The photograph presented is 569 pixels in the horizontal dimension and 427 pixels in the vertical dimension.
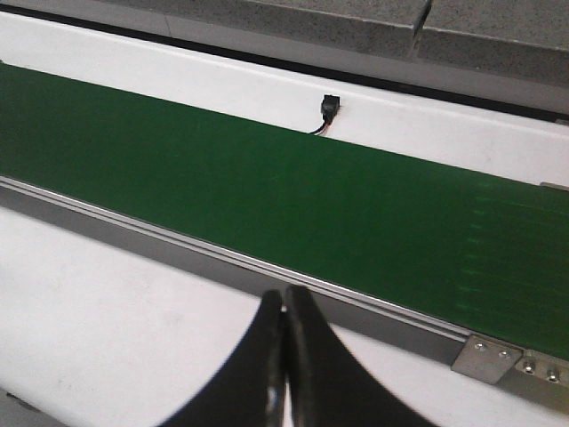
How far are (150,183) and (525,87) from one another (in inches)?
16.46

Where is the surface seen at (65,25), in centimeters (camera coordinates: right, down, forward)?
(-35.6, -29.2, 72.7)

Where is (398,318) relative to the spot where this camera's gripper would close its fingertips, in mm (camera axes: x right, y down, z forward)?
(83, 53, 207)

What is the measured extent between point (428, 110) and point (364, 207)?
0.23 metres

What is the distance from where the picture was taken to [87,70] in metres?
0.64

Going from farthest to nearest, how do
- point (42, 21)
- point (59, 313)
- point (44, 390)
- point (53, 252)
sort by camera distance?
point (42, 21)
point (53, 252)
point (59, 313)
point (44, 390)

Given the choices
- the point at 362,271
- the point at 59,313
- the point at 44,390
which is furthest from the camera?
the point at 59,313

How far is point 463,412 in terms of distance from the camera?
33.0 centimetres

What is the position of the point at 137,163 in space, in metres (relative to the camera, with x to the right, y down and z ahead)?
(-0.139, -0.038, 0.423)

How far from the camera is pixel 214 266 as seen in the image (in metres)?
0.39

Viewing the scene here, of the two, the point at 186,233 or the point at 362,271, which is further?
the point at 186,233

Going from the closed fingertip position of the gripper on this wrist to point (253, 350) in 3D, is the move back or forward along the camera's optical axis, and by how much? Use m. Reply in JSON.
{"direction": "back", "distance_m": 0.035}

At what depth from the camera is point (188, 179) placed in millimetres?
404

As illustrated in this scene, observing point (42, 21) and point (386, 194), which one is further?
point (42, 21)

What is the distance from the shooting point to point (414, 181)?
1.248 ft

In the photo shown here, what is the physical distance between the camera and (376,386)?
7.0 cm

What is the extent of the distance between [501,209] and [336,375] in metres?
0.33

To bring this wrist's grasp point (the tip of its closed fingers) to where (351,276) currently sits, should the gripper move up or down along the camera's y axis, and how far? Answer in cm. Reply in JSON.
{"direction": "down", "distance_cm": 2.3}

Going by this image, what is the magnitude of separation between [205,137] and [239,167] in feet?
0.19

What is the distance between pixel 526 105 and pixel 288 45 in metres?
0.30

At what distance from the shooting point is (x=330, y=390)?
0.07 m

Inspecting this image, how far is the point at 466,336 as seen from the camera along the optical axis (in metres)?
0.30

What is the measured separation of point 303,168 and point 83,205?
0.665 ft

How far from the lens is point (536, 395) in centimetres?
33.3

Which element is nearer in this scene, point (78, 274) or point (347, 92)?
point (78, 274)

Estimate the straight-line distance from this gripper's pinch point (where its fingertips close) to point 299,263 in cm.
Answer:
22.6

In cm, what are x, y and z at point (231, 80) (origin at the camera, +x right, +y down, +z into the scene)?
(-6.9, -16.8, 60.3)
